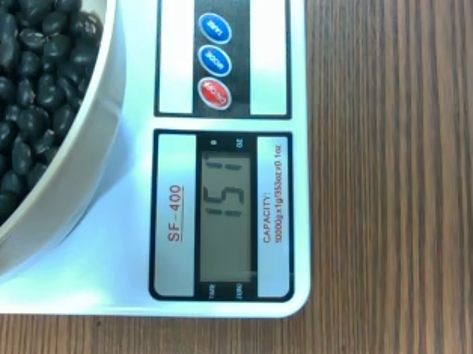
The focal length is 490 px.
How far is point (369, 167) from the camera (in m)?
0.210
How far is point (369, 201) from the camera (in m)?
0.208
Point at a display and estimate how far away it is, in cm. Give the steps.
Pixel: (226, 164)
Endpoints: (225, 281), (227, 153)
Size in the image = √((227 − 225)² + (281 − 153)²) = 128 px
True size ≈ 5.1 cm
Distance from the camera = focal length × true size ÷ size in the image = 490 × 5.1 ÷ 128 = 19.5 cm
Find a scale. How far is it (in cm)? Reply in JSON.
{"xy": [186, 246], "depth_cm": 19.1}
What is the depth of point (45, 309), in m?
0.190
